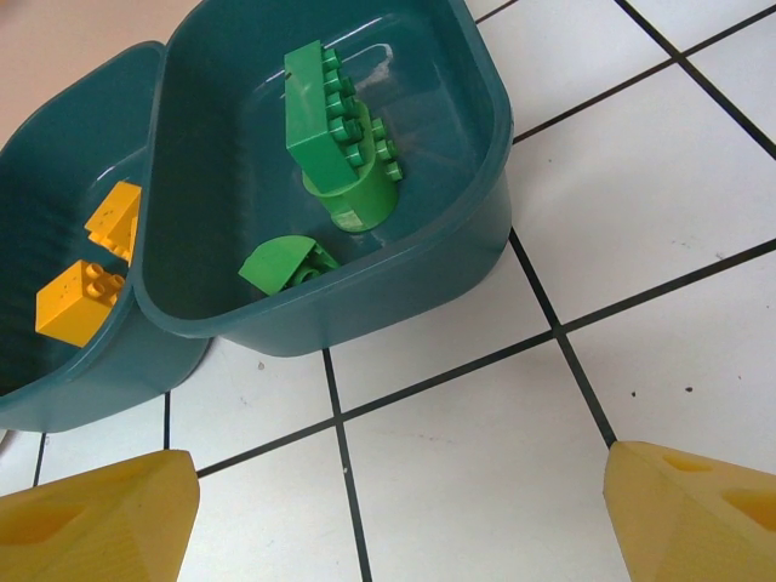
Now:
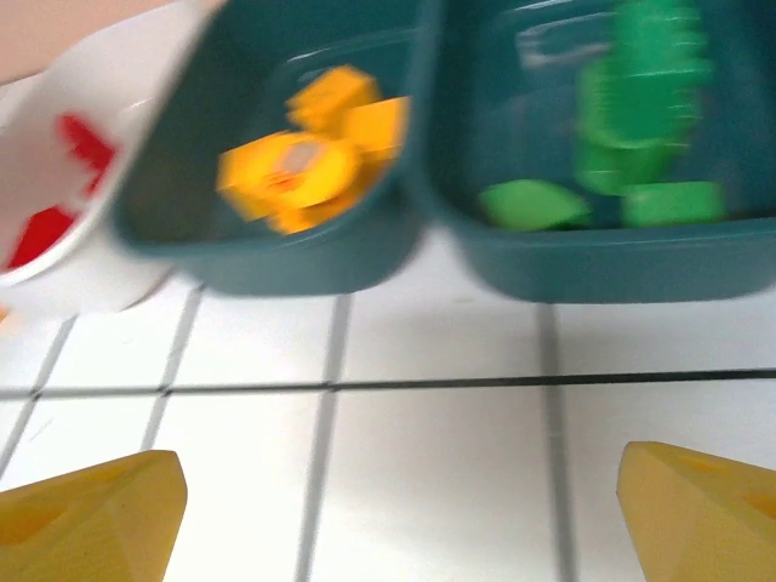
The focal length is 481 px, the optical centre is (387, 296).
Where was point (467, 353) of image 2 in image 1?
[268, 417]
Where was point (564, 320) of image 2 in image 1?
[338, 361]
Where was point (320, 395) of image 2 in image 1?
hidden
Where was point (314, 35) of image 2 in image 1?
[106, 153]
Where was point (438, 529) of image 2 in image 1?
out of view
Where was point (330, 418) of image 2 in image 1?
hidden
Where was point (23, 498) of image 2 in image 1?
on the gripper
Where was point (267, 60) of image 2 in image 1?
[69, 188]
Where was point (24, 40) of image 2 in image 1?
out of view
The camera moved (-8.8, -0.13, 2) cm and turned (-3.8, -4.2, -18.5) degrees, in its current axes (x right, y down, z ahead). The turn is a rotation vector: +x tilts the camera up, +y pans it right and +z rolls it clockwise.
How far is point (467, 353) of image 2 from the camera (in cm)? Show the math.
In image 1: (268, 417)
Lens distortion: small
With the camera's turn undone = (268, 417) rotated by (3.8, 4.2, 18.5) degrees = (279, 345)
Shift in x = 279 - 467 = -188 px
Pixels from centre = 279 - 387 = -108 px
Depth = (focal length * move right - pixels from centre * move ahead) / shift = (481 * (-8.8) - (-108) * 2) / (-188) = (-4232.8 - (-216)) / (-188) = -4016.8 / (-188) = 21.4 cm
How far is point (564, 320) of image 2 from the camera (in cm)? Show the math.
In image 1: (338, 361)
Lens distortion: small
With the camera's turn undone = (338, 361) rotated by (3.8, 4.2, 18.5) degrees = (360, 316)
Shift in x = 360 - 564 = -204 px
Pixels from centre = 360 - 387 = -27 px
Depth = (focal length * move right - pixels from centre * move ahead) / shift = (481 * (-8.8) - (-27) * 2) / (-204) = (-4232.8 - (-54)) / (-204) = -4178.8 / (-204) = 20.5 cm
